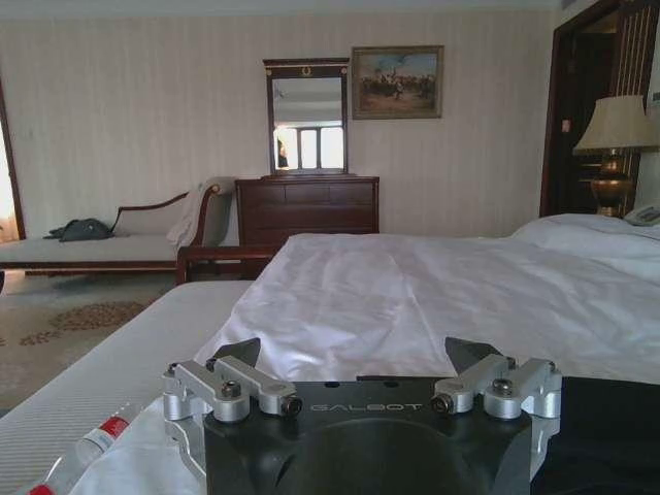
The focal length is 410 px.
point (78, 256)-to-point (311, 161) depth gap ... 2 ft
point (150, 56) distance from lens ... 12 ft
camera depth of point (52, 249) ... 10 ft
point (520, 83) ↔ point (444, 159) distance ... 3 ft
